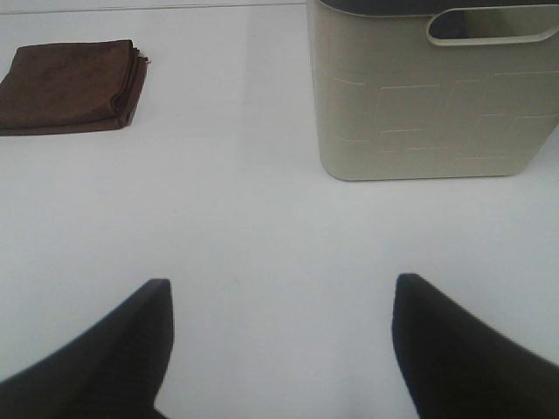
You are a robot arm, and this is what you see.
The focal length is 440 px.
Q: Which one's further back, the spot at (189, 320) or the spot at (385, 37)?
1: the spot at (189, 320)
2: the spot at (385, 37)
A: 1
Q: The spot at (544, 27) and the spot at (69, 311): which is further from the camera?
1: the spot at (69, 311)
2: the spot at (544, 27)
A: 1
Q: For this image, determine the depth of the spot at (514, 261).
1: 38.9cm
2: 15.1cm
3: 24.2cm
4: 62.4cm
A: 1
Q: So how far away from us is the spot at (175, 382) in this picture?
1: 56.9cm
2: 96.9cm
3: 33.4cm
A: 3
Q: Estimate the distance from the camera to the spot at (341, 201).
1: 43.8cm
2: 93.7cm
3: 137.1cm
4: 64.0cm
A: 1
Q: Can you estimate how far the spot at (69, 311) is from the spot at (189, 320)?
1: 3.3cm
2: 10.4cm
3: 5.9cm
A: 2
